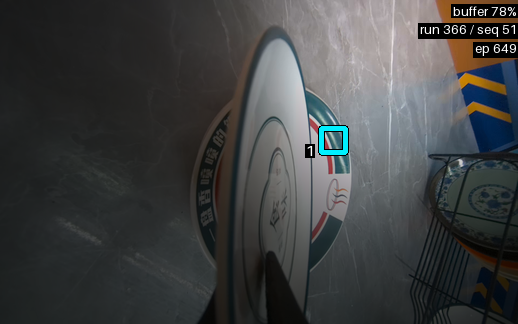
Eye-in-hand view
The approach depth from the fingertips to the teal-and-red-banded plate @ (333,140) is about 13 cm.
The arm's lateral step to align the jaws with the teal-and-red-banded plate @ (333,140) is 9 cm right.
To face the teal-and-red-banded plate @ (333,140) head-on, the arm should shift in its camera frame up.
